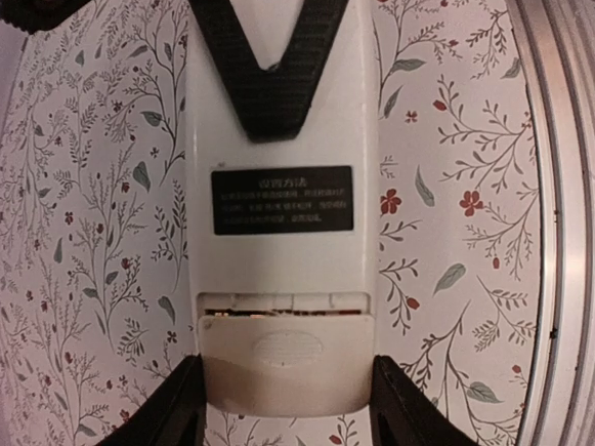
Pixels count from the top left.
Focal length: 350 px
Getting the TCP in line with the dark label takes 0.4 centimetres to the right and 4.8 centimetres up.
